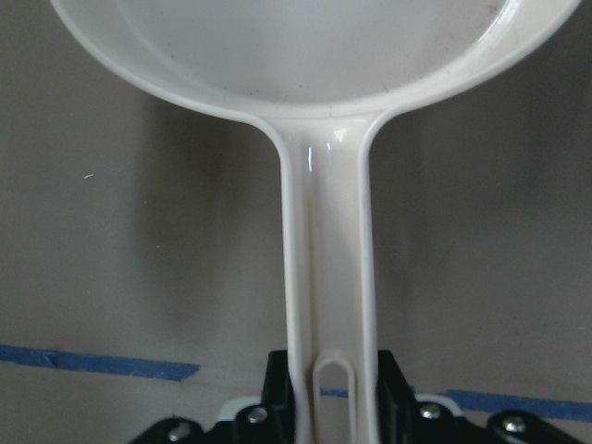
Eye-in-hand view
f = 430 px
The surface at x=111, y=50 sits 17 centimeters from the camera.
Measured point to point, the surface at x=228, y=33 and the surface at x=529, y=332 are 20 centimeters apart.
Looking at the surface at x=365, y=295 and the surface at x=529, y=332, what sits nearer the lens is the surface at x=365, y=295.
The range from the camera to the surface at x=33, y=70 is 22 centimeters.
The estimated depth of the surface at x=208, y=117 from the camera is 21 centimeters.
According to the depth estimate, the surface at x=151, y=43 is 19 centimeters from the camera.
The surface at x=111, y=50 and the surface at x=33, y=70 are 7 centimeters apart.
